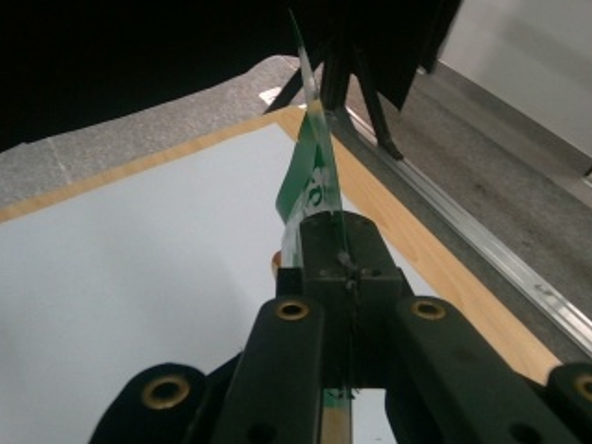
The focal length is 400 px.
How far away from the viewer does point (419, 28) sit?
43.55 inches

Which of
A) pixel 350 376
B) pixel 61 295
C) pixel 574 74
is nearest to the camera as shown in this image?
pixel 350 376

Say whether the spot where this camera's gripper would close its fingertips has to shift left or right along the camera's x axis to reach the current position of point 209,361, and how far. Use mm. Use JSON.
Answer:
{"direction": "left", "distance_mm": 81}

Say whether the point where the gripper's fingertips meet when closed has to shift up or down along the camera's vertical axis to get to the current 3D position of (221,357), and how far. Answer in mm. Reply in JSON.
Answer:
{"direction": "down", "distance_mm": 106}

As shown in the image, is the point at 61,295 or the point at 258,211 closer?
the point at 61,295

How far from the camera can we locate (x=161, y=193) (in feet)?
1.437

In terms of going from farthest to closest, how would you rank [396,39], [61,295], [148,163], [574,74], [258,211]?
[574,74], [396,39], [148,163], [258,211], [61,295]

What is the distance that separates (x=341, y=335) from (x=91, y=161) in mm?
1453

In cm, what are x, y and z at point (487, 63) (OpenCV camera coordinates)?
(73.5, -60.7, 152.8)

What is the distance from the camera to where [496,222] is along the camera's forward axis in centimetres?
127.6

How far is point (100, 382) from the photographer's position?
12.57 inches

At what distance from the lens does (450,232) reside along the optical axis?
49.31 inches

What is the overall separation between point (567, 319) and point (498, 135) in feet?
2.416

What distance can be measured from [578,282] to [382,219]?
3.350 feet

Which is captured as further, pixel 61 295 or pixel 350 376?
pixel 61 295

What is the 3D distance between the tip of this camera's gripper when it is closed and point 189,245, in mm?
312

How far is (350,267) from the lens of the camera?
84 mm

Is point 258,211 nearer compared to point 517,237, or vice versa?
point 258,211

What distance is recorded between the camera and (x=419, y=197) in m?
1.330

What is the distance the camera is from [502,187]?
1.367m

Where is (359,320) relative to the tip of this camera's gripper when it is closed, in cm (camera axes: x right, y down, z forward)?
(0.3, 1.1, -3.2)

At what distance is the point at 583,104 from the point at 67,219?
155.3cm

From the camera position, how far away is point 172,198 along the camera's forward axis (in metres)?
0.435

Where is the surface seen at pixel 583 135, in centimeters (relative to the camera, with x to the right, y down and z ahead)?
(99.4, -29.7, 137.2)

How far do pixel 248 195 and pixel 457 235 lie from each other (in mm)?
976

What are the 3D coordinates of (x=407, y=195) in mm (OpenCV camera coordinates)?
(371, -89, 1330)

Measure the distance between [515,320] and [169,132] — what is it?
132.0 cm
